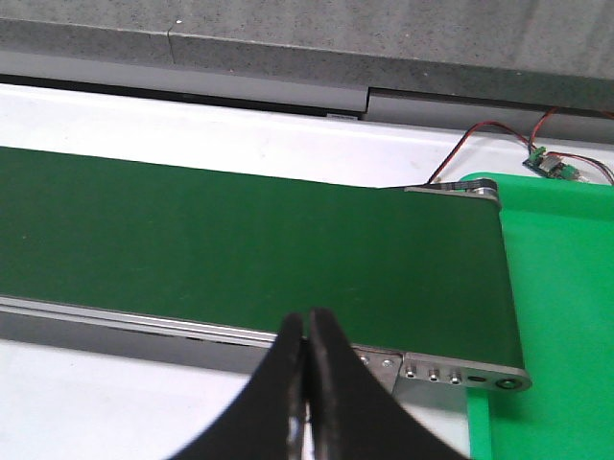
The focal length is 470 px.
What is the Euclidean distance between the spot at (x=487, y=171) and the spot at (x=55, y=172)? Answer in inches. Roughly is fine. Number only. 17
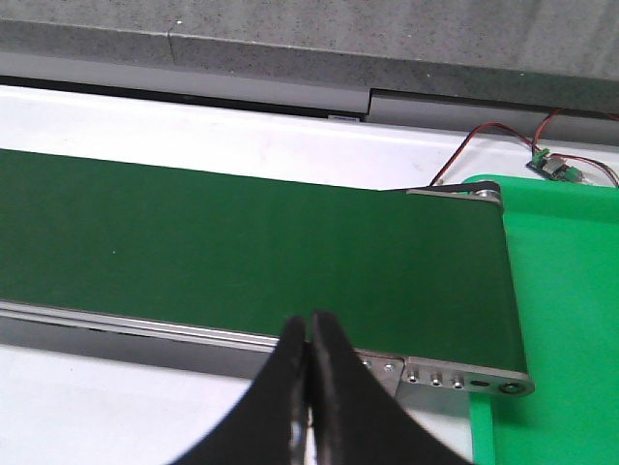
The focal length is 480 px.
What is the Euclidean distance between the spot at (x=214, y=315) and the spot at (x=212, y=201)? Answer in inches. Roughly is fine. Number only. 4
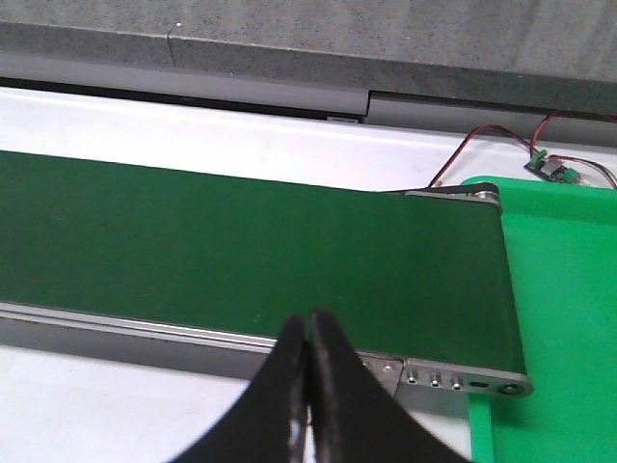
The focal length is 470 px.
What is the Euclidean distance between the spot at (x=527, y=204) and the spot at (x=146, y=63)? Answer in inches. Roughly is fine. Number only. 17
